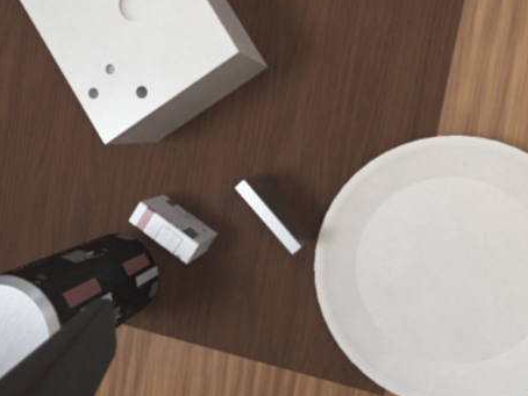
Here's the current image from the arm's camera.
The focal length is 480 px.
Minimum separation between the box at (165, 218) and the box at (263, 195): 5 cm
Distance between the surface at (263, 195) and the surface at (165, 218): 7 cm
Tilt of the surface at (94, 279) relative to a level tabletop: 90°
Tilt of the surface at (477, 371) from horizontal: 20°
